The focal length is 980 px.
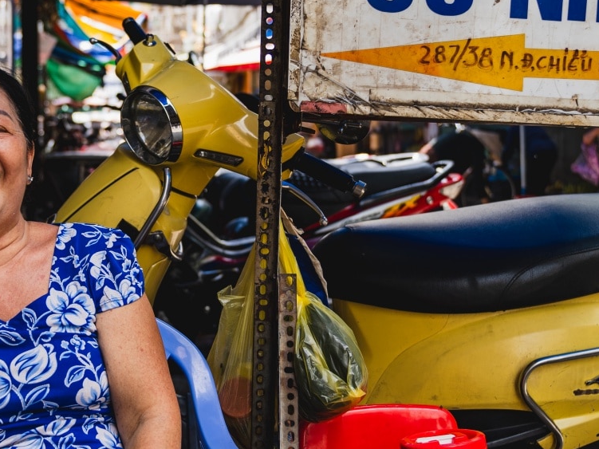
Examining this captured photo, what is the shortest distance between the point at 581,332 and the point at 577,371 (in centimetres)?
11

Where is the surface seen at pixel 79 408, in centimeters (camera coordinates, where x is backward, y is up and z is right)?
(-190, -36, -43)

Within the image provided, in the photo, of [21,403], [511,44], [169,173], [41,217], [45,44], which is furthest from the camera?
[45,44]

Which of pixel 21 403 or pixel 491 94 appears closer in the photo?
pixel 21 403

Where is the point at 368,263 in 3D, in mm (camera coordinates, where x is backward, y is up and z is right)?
(-2701, -106, 188)

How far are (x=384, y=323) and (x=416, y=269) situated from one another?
18cm

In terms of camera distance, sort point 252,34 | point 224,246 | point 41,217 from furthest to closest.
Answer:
point 252,34, point 41,217, point 224,246

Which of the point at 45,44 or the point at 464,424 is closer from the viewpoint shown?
the point at 464,424

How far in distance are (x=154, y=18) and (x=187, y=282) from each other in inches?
1438

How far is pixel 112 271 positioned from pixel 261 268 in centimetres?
38

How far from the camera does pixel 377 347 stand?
2.73m

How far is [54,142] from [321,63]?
9981mm

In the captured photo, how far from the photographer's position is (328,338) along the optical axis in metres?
2.22

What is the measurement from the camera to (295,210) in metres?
4.58

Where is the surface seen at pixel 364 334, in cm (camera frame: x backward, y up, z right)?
(-274, -30, 18)

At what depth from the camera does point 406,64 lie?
2168 mm

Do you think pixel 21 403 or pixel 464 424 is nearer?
pixel 21 403

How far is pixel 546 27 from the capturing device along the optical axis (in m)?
2.20

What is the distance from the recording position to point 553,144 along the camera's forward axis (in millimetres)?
9144

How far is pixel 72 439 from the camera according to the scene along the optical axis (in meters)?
1.88

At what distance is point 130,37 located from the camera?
2.90m

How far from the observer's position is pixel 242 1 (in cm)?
882

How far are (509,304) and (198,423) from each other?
1049mm
